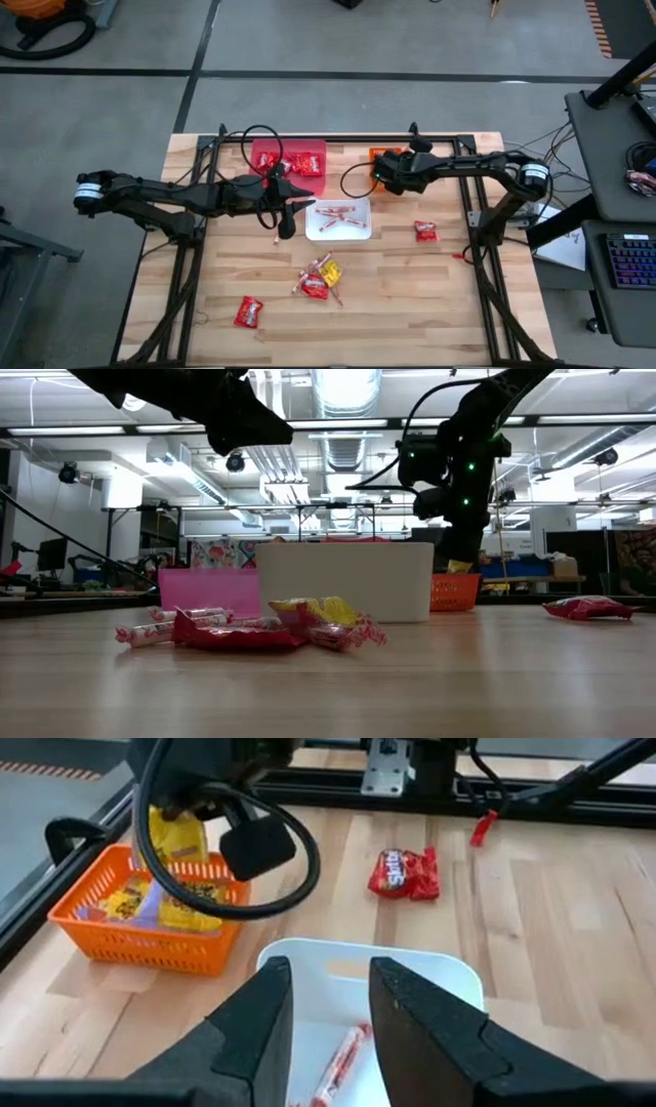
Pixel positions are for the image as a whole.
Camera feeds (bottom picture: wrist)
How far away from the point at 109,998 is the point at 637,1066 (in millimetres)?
392

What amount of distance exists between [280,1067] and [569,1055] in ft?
1.102

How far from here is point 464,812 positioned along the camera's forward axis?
1.967ft

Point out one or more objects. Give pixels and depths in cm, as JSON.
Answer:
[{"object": "sticks", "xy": [331, 1078], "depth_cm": 32.8}]

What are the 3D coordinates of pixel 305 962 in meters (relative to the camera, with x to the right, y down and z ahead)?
(-0.016, 0.026, 0.336)

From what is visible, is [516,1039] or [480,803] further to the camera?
[480,803]

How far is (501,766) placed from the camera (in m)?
0.685

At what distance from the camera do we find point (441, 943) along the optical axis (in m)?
0.443

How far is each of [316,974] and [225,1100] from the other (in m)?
0.295

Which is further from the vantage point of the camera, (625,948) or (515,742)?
(515,742)

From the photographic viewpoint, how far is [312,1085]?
33.3cm

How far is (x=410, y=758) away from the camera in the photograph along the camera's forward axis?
0.590 m

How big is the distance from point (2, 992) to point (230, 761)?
30.2cm

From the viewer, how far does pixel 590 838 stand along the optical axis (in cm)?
56.5

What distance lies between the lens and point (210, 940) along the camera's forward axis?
1.228 feet

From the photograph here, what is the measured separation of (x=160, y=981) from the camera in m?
0.405

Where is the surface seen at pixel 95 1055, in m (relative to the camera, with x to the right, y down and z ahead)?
(-0.171, 0.098, 0.353)

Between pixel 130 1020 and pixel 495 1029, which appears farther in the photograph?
pixel 130 1020
